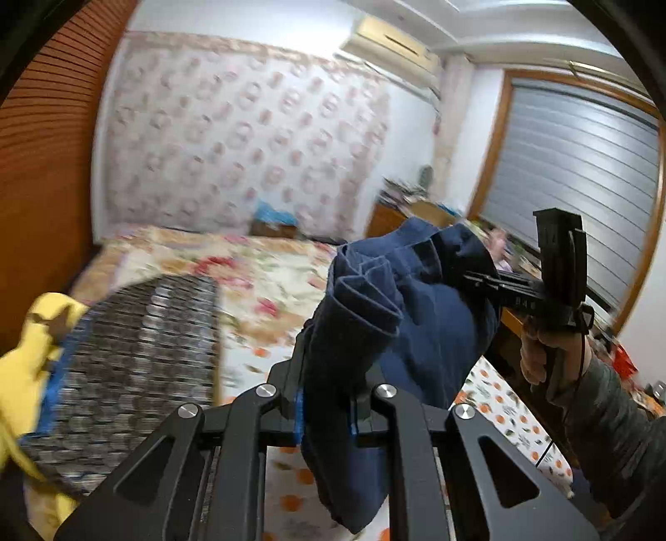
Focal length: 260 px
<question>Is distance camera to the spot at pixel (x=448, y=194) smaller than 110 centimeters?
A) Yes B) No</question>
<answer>B</answer>
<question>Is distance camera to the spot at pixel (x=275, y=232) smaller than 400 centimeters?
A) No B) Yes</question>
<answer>B</answer>
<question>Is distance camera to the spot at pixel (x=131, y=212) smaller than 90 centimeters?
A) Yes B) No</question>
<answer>B</answer>
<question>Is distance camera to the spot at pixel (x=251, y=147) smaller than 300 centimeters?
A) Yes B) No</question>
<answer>A</answer>
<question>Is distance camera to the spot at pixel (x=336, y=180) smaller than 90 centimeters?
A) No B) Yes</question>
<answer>A</answer>
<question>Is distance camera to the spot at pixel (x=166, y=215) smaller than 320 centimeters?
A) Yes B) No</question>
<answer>A</answer>
